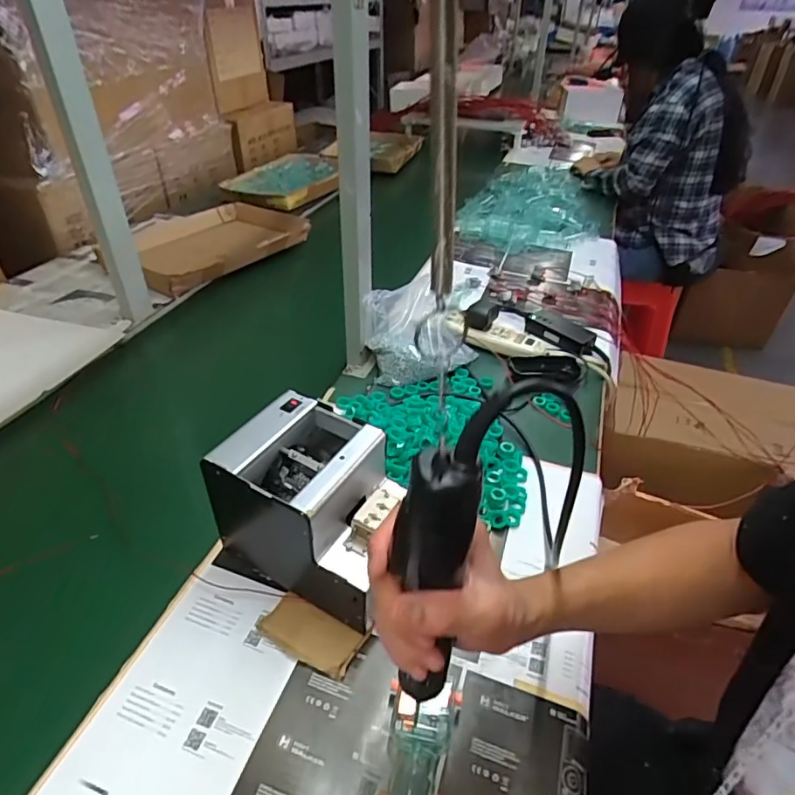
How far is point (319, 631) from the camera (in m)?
0.51
